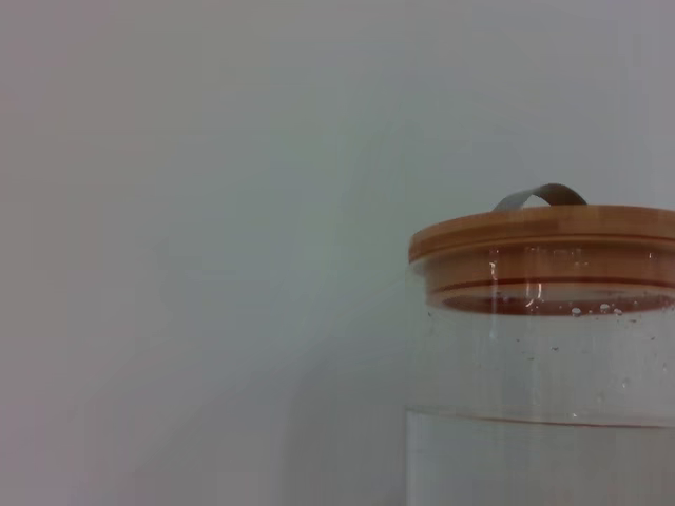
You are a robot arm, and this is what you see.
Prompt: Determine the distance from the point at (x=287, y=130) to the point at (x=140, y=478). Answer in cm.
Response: 24.3 cm.

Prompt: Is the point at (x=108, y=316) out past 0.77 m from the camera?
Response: No.

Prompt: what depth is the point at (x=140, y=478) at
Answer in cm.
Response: 39.0 cm.

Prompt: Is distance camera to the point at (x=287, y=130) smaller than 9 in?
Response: No.

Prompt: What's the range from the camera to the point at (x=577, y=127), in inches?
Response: 18.9 in.

